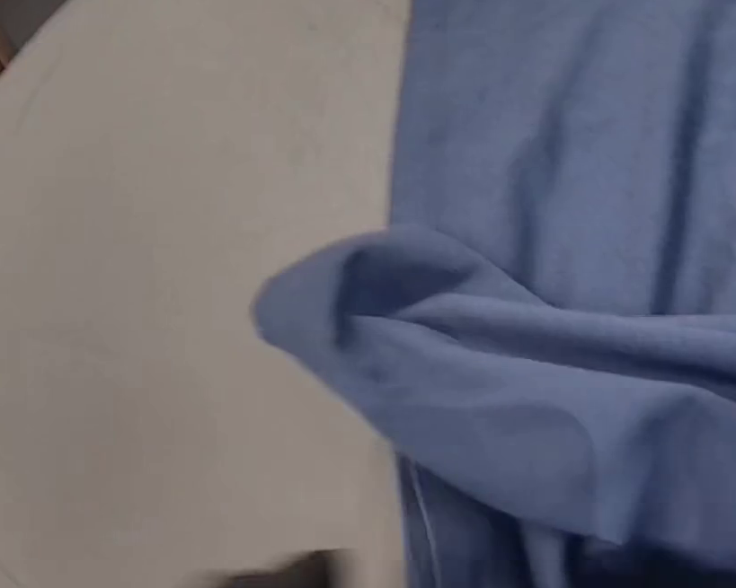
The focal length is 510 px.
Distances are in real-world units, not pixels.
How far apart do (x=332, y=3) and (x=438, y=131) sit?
166 millimetres

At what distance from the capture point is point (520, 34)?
0.688 ft

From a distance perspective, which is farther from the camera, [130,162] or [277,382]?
[130,162]

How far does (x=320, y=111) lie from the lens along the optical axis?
0.226 m

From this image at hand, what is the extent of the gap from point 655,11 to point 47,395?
32.4 centimetres

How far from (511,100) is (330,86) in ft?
0.303

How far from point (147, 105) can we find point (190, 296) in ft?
0.578

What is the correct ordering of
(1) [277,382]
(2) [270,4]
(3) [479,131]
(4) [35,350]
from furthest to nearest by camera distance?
(2) [270,4] > (4) [35,350] > (3) [479,131] > (1) [277,382]

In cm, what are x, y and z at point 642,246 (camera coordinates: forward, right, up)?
(13.4, 8.0, 1.5)

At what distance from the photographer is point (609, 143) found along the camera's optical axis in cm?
16.0

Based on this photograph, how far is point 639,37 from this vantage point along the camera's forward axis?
0.609 feet

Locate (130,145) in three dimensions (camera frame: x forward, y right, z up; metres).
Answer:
(0.277, -0.141, 0.086)

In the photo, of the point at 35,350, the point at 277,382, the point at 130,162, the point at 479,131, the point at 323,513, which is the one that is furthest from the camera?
the point at 130,162

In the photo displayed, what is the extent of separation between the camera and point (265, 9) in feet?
1.053

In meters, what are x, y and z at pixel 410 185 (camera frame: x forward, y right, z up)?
(0.180, 0.014, 0.039)

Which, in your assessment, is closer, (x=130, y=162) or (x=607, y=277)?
(x=607, y=277)

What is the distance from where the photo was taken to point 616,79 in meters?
0.176

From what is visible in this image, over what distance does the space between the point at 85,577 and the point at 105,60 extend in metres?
0.406

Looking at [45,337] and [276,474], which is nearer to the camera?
[276,474]

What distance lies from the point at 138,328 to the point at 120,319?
0.046 ft

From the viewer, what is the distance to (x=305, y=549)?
0.423 ft

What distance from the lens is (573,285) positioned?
138 mm

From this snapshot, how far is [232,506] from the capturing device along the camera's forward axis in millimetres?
143
